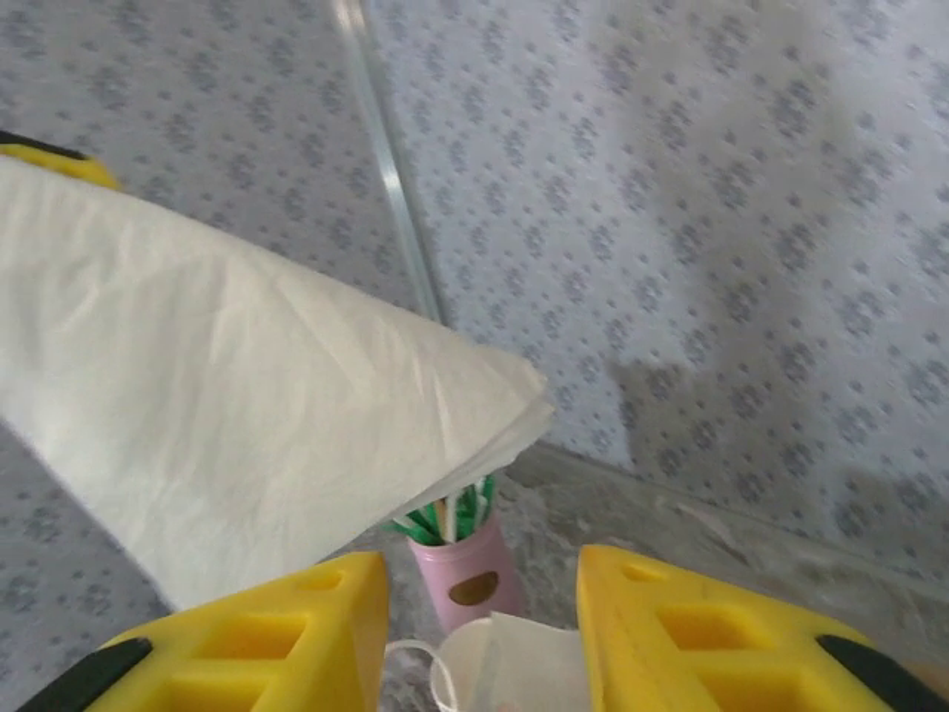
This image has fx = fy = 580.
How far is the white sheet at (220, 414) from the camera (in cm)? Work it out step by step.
Real span ≈ 12.6 cm
Edge pixels: (152, 578), (286, 261)
Span in pixels = √((286 − 152)² + (578 − 261)²) = 344 px
Distance = focal length × real span / span in pixels = 580 × 12.6 / 344 = 21.2 cm
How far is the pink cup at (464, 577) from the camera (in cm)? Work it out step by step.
Real span ≈ 9.9 cm
Edge pixels: (429, 589), (512, 561)
Span in pixels = √((512 − 429)² + (589 − 561)²) = 88 px
Distance = focal length × real span / span in pixels = 580 × 9.9 / 88 = 65.2 cm
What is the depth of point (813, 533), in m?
0.705
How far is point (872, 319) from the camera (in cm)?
55.0
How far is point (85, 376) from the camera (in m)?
0.201
